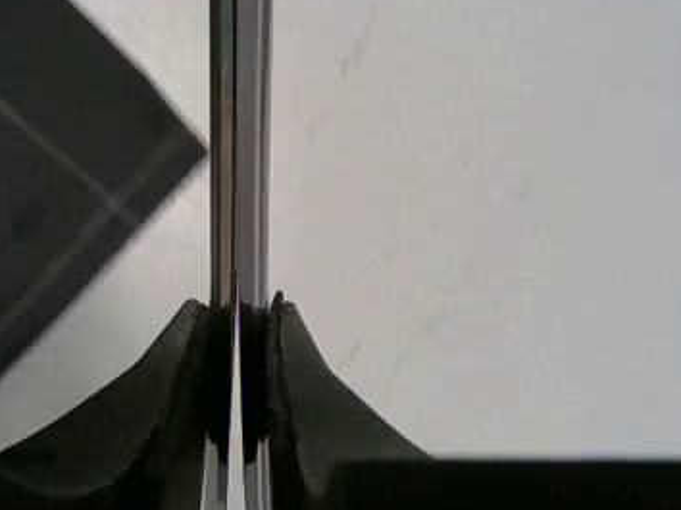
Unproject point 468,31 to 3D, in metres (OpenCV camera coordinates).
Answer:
(0.060, -0.105, 0.358)

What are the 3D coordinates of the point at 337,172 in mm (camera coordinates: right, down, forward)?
(-2, -37, 337)

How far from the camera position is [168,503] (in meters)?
0.082

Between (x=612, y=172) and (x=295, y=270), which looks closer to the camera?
(x=295, y=270)

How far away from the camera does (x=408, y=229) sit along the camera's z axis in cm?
35.1

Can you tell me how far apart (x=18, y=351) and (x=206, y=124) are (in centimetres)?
12.0

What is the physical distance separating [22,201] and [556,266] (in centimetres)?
25.1

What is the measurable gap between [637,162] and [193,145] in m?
0.229

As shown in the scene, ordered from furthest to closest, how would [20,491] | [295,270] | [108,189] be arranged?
[295,270] > [108,189] > [20,491]

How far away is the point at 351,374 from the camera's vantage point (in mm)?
344

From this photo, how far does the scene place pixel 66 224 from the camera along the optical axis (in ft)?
0.961

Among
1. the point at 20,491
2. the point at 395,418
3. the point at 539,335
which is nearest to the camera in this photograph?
the point at 20,491

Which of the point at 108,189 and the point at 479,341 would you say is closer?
the point at 108,189

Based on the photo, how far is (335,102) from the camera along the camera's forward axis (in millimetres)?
335

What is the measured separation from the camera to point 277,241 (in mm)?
328

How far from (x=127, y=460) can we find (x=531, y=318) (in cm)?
32.6

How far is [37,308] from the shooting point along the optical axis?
0.952ft

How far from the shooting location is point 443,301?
360 millimetres

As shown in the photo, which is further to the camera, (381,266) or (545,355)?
(545,355)

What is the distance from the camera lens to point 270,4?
1.048ft

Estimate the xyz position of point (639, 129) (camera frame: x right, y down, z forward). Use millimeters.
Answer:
(152, -64, 395)

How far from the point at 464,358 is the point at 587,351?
2.75 inches

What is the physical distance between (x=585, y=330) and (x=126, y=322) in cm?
22.7
